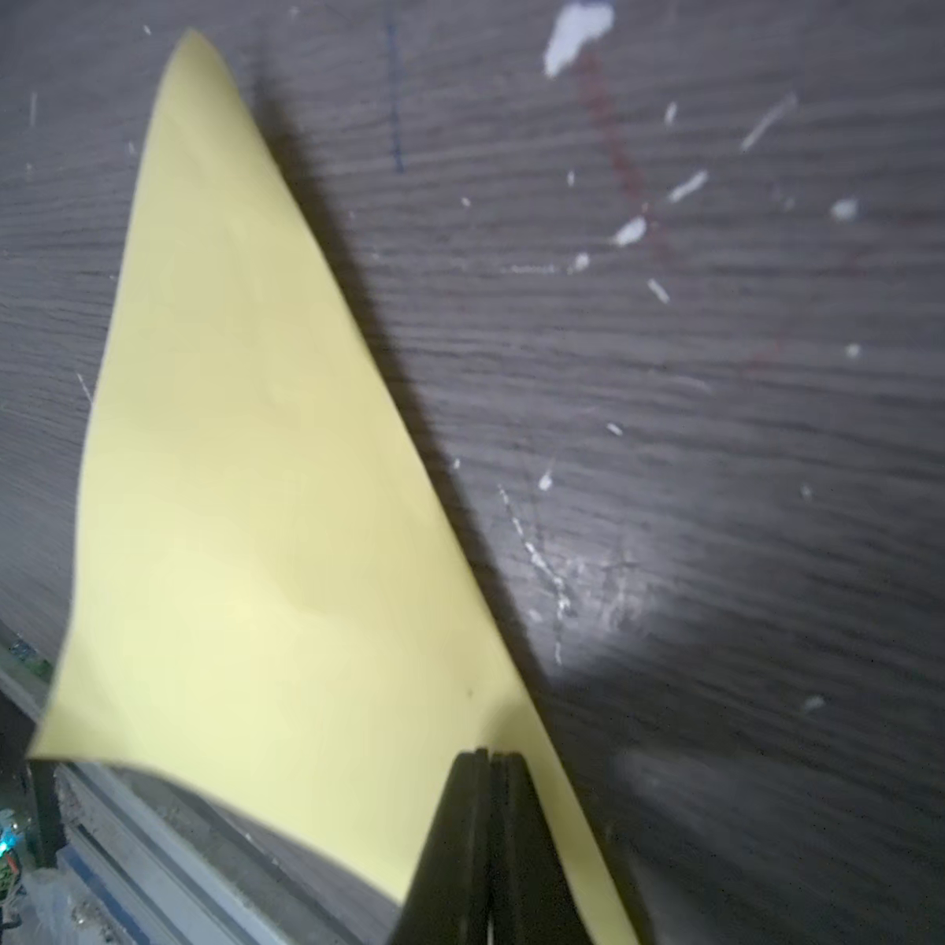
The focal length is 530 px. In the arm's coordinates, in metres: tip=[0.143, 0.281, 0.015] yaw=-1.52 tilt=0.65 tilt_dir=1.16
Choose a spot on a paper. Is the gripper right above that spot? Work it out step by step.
Paper: pixel (268, 720)
Going straight down, the gripper lands at: (509, 775)
Offset right in the image ~ -0.067 m
Offset up in the image ~ -0.012 m, after correcting for the viewing angle (in raw pixels, the point is above the landing spot)
Image right, in the arm's axes = (cos(yaw), sin(yaw)) = (cos(-1.52), sin(-1.52)) = (0.051, -0.999)
Image up, in the arm's axes = (-sin(yaw), cos(yaw)) = (0.999, 0.051)
Move = offset right * image right + offset up * image up = -0.067 * (0.051, -0.999) + (-0.012) * (0.999, 0.051) = (-0.015, 0.066) m
Goal = tip + move = (0.143, 0.281) + (-0.015, 0.066) = (0.128, 0.347) m
Length of the move = sqrt((-0.015)**2 + 0.066**2) = 0.068 m
Lined up (within 0.02 m)? 0.068 >= 0.02, so no
